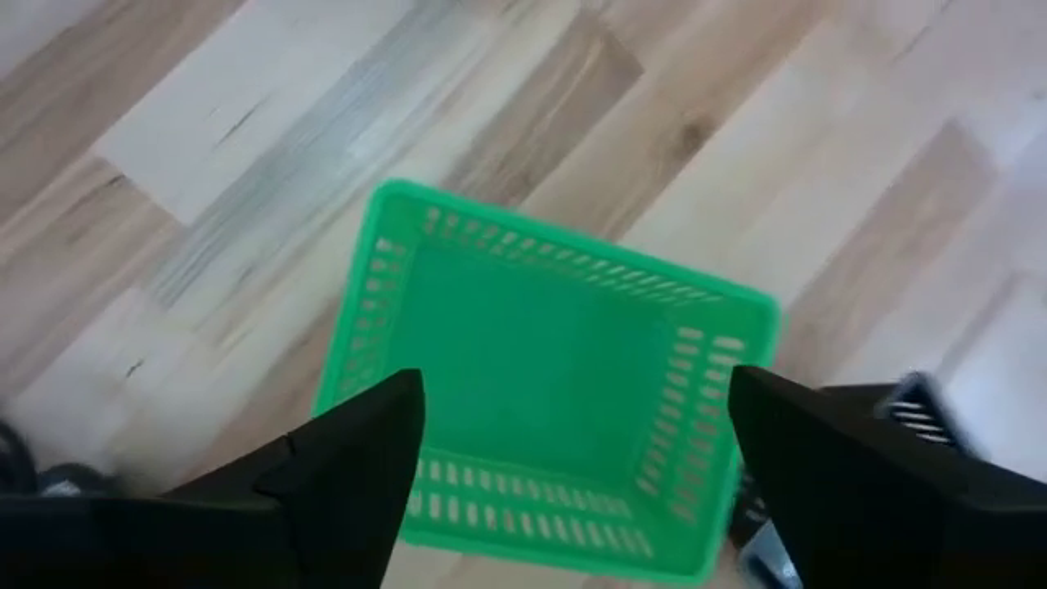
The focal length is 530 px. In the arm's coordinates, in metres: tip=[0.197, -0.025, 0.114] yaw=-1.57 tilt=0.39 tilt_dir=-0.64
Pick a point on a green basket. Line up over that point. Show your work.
Green basket: at (576, 342)
Spot straight below the gripper: (483, 332)
Gap right in the image ≈ 0.042 m
Gap up in the image ≈ -0.006 m
Image right, in the arm's axes = (cos(yaw), sin(yaw)) = (cos(-1.57), sin(-1.57)) = (0.001, -1.000)
Image up, in the arm's axes = (-sin(yaw), cos(yaw)) = (1.000, 0.001)
Move = gap right × image right + gap up × image up = 0.042 × (0.001, -1.000) + (-0.006) × (1.000, 0.001) = (-0.006, -0.042) m
Target = tip + move = (0.197, -0.025) + (-0.006, -0.042) = (0.191, -0.067) m
Distance to move = √((-0.006)² + (-0.042)²) = 0.042 m
Lined up before moving (within 0.02 m)? 0.042 ≥ 0.02, so no
